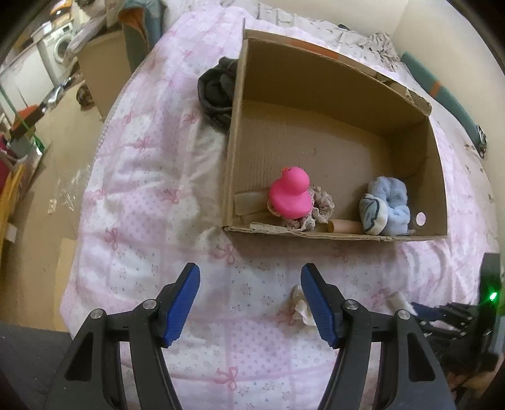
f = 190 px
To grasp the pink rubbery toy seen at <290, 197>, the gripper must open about 4.0 cm.
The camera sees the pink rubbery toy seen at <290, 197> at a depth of 18.7 cm.
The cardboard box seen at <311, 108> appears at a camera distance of 24.1 cm.
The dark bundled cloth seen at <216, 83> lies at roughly 23.5 cm from the camera.
